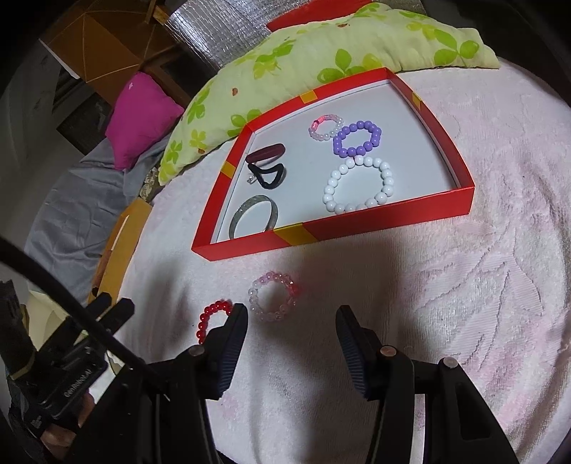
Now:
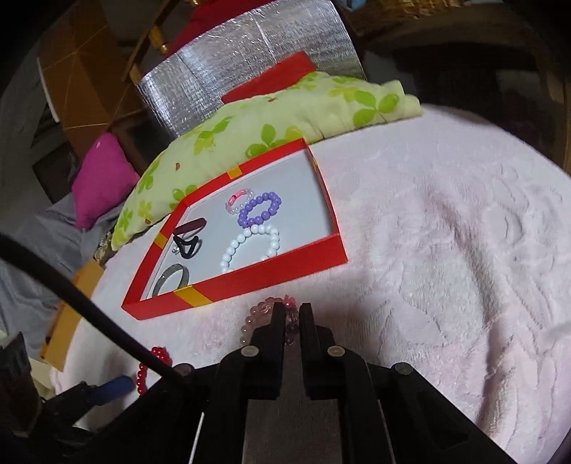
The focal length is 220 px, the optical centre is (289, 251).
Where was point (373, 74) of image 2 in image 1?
[433, 13]
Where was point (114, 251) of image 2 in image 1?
[162, 185]
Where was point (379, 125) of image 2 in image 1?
[458, 68]
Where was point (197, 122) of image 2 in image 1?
[243, 50]
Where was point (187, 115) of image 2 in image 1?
[229, 44]
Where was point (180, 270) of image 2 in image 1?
[265, 203]
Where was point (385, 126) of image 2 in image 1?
[466, 71]
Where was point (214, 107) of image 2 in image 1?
[259, 34]
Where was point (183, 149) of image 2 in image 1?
[239, 74]
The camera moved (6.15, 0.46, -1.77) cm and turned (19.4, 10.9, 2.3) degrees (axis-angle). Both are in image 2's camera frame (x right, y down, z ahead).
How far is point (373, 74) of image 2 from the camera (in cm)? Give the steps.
In image 1: (433, 13)
Lens distortion: too large to triangulate
Depth by eye ≈ 66.0 cm
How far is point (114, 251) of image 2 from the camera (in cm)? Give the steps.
In image 1: (162, 185)
Lens distortion: too large to triangulate
Depth by eye ≈ 54.3 cm
